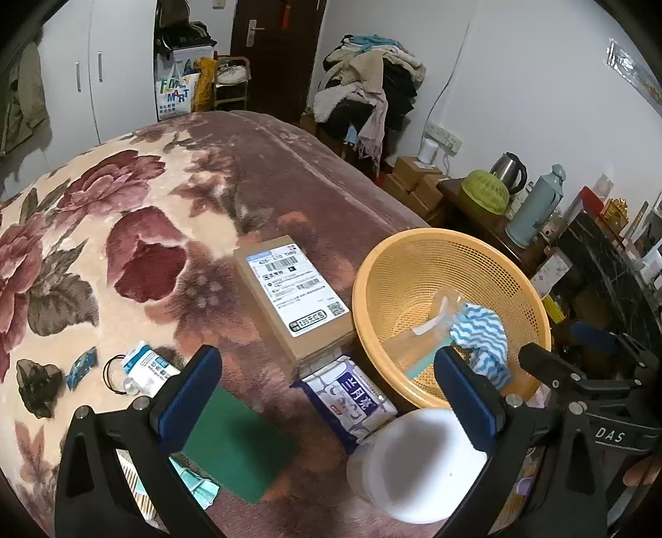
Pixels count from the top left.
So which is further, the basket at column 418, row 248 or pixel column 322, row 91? Pixel column 322, row 91
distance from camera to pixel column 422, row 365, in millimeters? 282 millimeters
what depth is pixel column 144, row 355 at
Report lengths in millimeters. 250 millimeters
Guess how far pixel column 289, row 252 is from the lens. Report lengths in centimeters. 34.2 centimeters
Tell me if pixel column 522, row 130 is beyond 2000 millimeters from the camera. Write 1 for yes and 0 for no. 0
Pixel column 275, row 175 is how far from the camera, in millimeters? 549 millimeters
